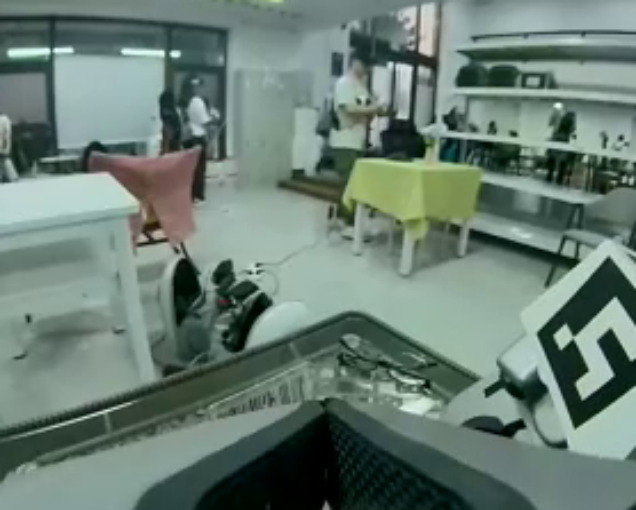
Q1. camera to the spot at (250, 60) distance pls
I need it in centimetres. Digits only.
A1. 486.4

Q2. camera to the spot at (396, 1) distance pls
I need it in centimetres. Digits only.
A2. 377.0

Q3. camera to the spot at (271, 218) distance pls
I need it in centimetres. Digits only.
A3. 364.9

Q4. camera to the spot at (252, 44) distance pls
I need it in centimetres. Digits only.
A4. 477.6

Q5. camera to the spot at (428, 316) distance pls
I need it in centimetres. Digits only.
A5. 187.9

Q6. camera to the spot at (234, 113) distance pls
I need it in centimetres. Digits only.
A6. 488.4

